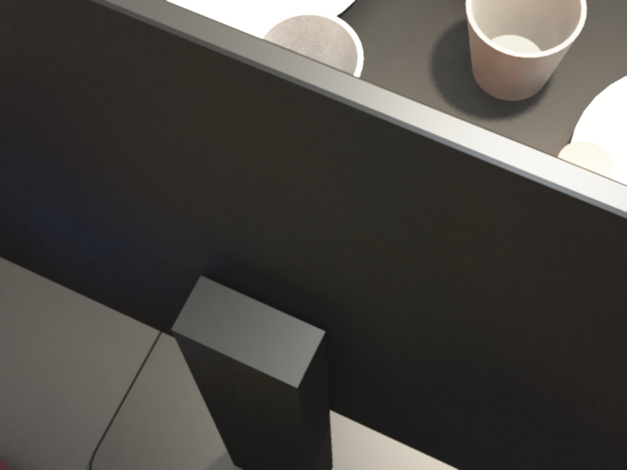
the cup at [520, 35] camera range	81 cm
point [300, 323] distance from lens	45 cm
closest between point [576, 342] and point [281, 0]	point [576, 342]
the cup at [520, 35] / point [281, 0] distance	17 cm
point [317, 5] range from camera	82 cm
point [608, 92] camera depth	78 cm
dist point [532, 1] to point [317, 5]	15 cm
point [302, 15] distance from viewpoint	72 cm
